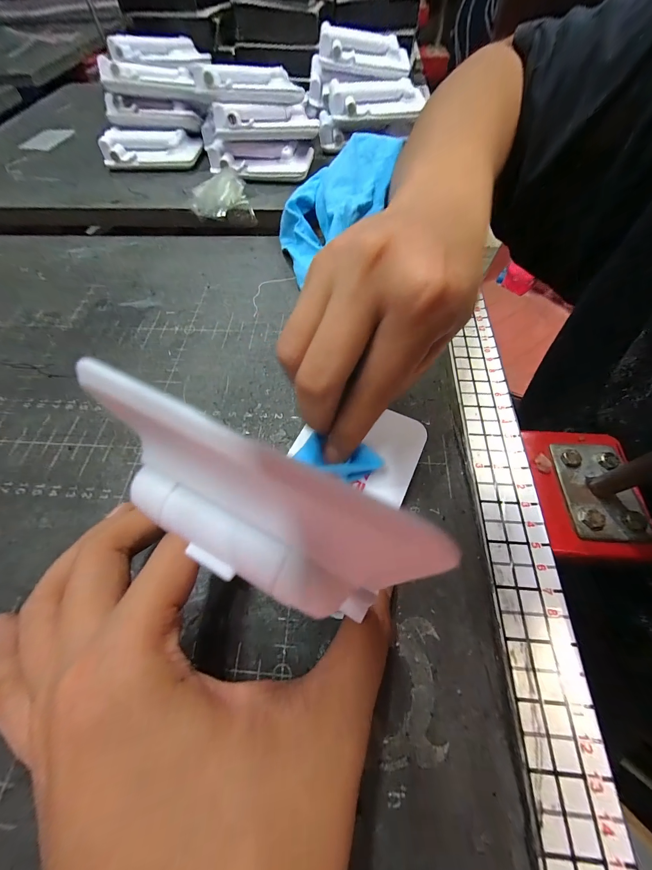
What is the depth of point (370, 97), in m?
0.310
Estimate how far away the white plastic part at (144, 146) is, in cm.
33.5
